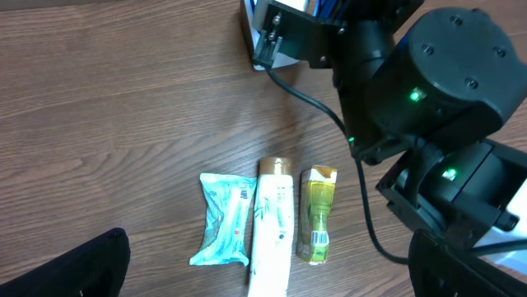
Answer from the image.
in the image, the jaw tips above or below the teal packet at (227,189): Below.
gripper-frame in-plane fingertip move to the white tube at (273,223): Right by 1.2 centimetres and down by 18.2 centimetres.
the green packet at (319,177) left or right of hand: Right.
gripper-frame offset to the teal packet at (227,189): Left by 5.3 centimetres, down by 14.8 centimetres and forward by 24.9 centimetres.
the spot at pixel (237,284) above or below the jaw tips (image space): Below.
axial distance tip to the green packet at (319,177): 25.1 centimetres.
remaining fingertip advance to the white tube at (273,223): 21.7 centimetres.
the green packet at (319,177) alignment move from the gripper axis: Right by 7.7 centimetres and down by 13.0 centimetres.
